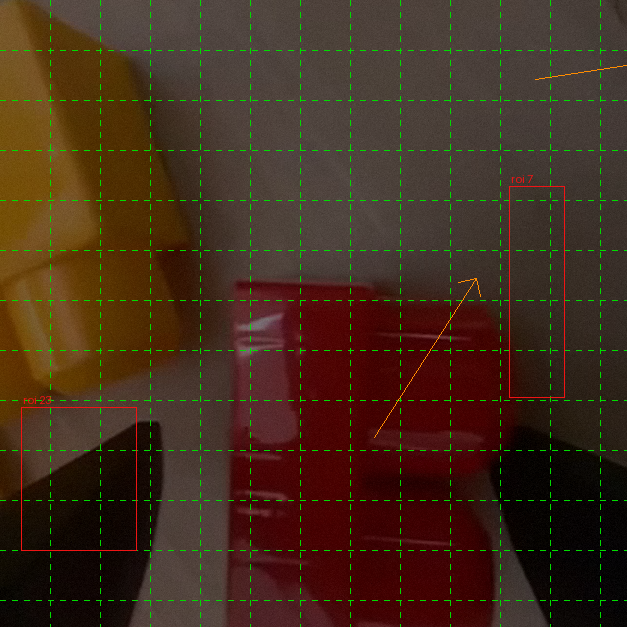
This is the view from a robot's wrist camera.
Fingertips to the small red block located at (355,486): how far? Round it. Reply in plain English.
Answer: That's about 2 cm.
